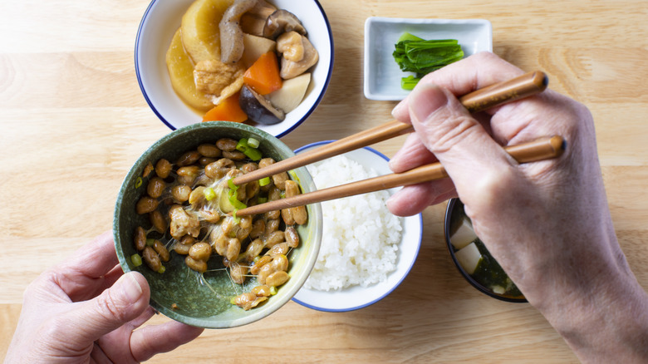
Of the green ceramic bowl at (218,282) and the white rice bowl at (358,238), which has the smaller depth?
Pretty sure it's the green ceramic bowl.
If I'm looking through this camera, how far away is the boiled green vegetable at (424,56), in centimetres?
Looks like 46.1 cm.
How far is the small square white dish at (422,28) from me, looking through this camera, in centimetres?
Somewhere near 46.9 cm.
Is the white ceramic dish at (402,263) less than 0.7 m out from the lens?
yep
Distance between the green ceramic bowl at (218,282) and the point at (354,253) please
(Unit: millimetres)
~108 mm
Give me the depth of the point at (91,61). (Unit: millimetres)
Approximately 468 mm.
